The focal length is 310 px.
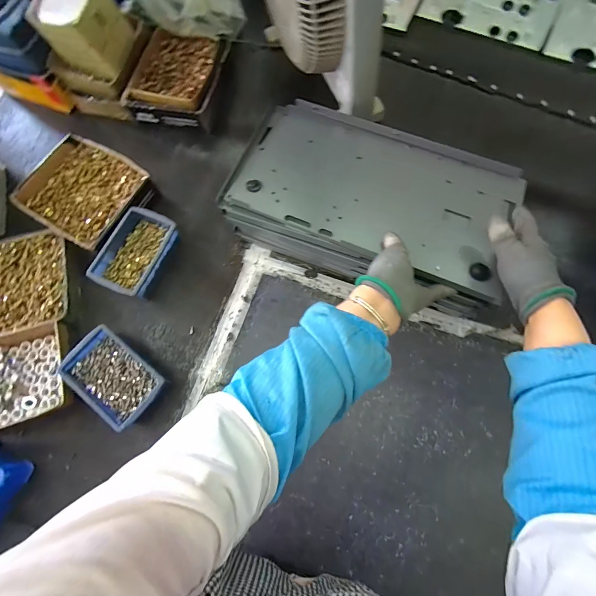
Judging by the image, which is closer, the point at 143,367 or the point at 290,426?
the point at 290,426

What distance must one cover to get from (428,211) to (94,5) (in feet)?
2.21

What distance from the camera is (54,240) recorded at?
0.55 metres

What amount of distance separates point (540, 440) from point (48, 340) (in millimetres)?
685

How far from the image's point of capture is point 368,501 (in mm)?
463

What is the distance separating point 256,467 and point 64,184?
0.64 metres

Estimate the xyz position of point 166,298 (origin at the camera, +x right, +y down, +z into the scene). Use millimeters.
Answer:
(-229, 1, 547)

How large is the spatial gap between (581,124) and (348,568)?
91.8 centimetres

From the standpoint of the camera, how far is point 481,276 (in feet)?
1.43

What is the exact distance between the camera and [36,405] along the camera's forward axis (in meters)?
0.50

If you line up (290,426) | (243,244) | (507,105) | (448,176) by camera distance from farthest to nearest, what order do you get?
(507,105) > (243,244) > (448,176) > (290,426)

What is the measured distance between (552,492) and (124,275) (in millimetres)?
620

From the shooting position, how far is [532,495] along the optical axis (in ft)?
0.95

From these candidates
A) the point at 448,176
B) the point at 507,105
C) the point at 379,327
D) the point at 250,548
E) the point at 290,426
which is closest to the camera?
the point at 290,426

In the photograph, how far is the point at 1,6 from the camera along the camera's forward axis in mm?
576

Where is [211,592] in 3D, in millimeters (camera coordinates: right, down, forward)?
(-55, 188, 201)

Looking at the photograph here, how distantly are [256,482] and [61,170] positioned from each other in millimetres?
664

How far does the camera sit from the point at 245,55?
759 mm

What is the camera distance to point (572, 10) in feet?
2.26

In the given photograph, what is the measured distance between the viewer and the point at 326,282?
557 mm

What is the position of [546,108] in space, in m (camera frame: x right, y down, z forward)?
(0.523, -0.401, 0.667)

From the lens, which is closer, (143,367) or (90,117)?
(143,367)

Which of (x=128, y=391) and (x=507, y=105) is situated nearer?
(x=128, y=391)
